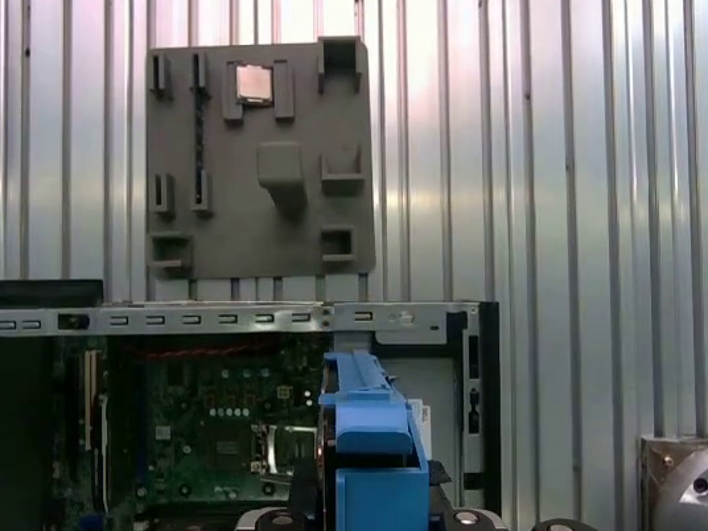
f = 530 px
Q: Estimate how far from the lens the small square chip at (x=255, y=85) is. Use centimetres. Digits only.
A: 48.4
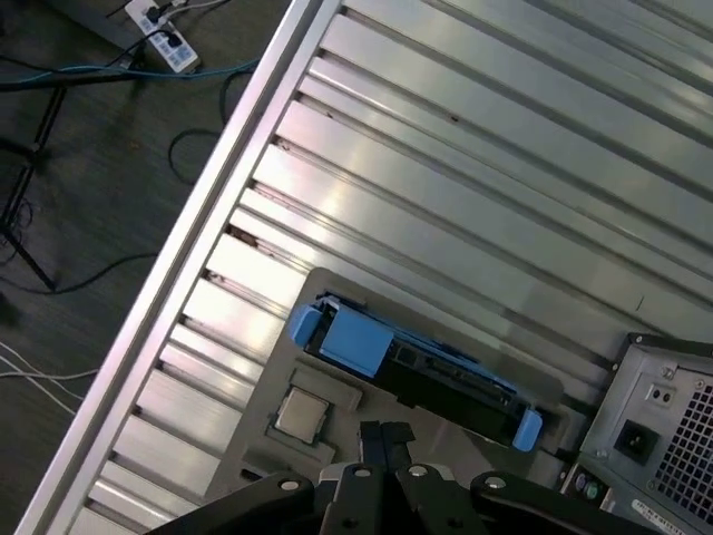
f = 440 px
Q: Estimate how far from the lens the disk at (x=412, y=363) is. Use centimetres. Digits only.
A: 19.3
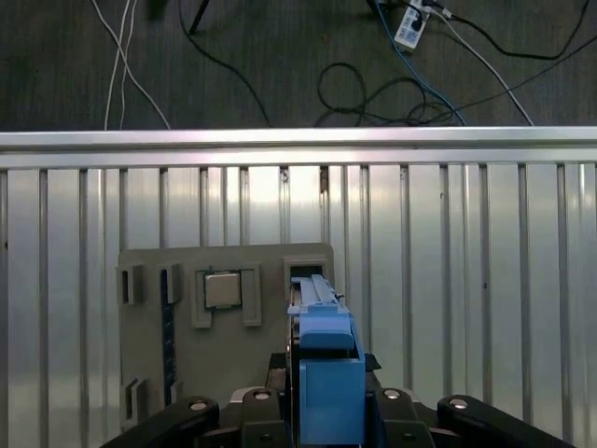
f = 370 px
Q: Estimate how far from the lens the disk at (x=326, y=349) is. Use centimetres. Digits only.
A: 12.6
